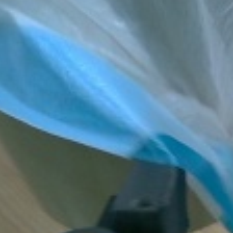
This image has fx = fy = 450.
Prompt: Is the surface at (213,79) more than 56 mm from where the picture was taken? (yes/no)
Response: yes

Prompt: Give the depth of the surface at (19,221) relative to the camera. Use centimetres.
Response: 27.9 cm

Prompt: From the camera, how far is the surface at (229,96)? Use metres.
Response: 0.117 m

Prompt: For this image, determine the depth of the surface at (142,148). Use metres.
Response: 0.097 m

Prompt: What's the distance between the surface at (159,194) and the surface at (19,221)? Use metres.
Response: 0.216 m

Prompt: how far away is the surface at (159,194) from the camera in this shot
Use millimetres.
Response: 78 mm

